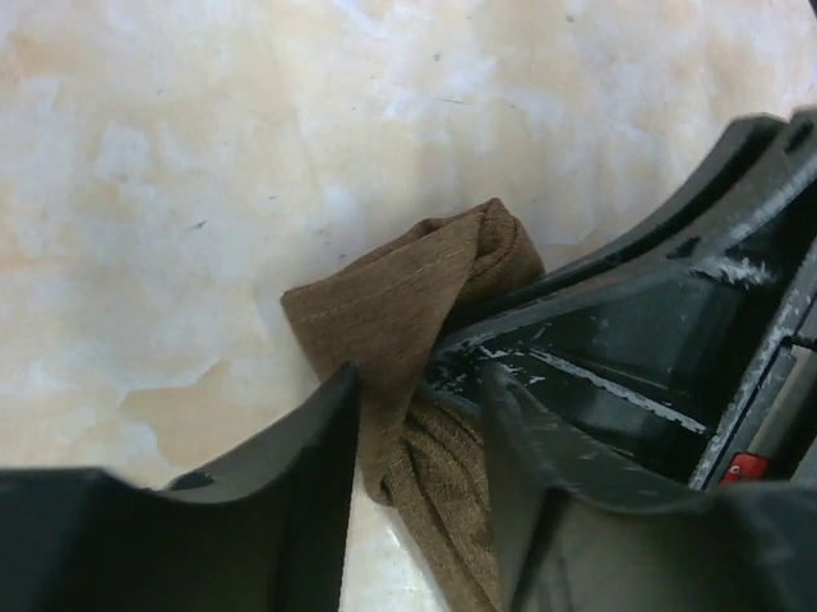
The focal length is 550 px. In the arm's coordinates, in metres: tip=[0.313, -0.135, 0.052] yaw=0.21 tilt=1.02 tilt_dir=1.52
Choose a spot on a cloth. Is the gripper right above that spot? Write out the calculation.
Cloth: pixel (369, 313)
Going straight down, the gripper lands at: (416, 377)
Offset right in the image ≈ -0.012 m
Offset up in the image ≈ 0.018 m
Image right, in the arm's axes = (cos(yaw), sin(yaw)) = (cos(0.21), sin(0.21)) = (0.978, 0.208)
Image up, in the arm's axes = (-sin(yaw), cos(yaw)) = (-0.208, 0.978)
Move = offset right × image right + offset up × image up = -0.012 × (0.978, 0.208) + 0.018 × (-0.208, 0.978) = (-0.015, 0.015) m
Goal = tip + move = (0.313, -0.135) + (-0.015, 0.015) = (0.298, -0.120) m
Length of the move = √((-0.015)² + 0.015²) = 0.021 m
Lined up (within 0.02 m)? 0.021 ≥ 0.02, so no
